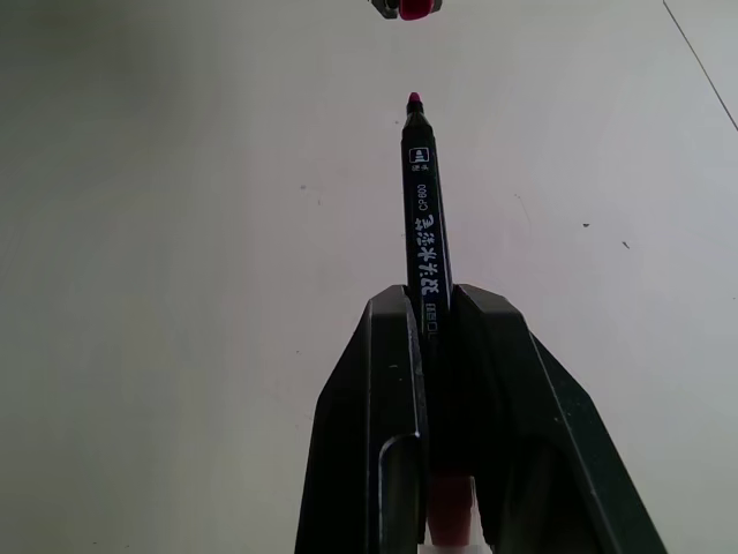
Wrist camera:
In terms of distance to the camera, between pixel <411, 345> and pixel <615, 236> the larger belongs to pixel <615, 236>.
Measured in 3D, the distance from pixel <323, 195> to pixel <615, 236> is 14 cm.
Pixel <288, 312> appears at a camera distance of 18 cm.
